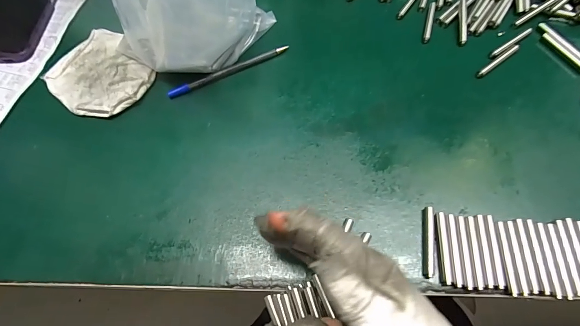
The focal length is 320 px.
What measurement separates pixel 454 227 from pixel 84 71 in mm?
420

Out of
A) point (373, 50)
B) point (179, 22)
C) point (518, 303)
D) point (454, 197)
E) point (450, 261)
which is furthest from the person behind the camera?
point (518, 303)

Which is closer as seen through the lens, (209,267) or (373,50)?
(209,267)

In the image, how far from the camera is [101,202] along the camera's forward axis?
1.003ft

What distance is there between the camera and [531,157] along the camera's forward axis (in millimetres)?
299

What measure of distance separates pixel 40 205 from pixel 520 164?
45.4 centimetres

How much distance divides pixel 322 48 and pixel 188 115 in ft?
0.555

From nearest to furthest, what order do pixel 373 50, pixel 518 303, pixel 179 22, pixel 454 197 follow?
1. pixel 454 197
2. pixel 179 22
3. pixel 373 50
4. pixel 518 303

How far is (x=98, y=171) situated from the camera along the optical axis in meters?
0.320

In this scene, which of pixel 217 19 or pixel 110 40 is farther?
pixel 110 40

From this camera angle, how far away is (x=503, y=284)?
25.1cm

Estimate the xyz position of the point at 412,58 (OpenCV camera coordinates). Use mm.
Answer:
(136, -116, 360)

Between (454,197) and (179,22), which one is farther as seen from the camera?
(179,22)

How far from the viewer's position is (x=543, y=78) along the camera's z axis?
0.338 meters

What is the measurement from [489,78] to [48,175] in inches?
18.27

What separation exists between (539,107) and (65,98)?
500mm

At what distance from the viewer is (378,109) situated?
332 millimetres

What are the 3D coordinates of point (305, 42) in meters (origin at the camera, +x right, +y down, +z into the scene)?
(0.018, -0.141, 0.378)

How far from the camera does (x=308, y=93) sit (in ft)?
1.129

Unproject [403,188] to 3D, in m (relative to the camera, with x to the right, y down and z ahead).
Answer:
(0.104, 0.024, 0.295)

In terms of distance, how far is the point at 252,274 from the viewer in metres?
0.272

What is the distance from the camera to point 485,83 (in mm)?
338

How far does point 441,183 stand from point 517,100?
0.424ft
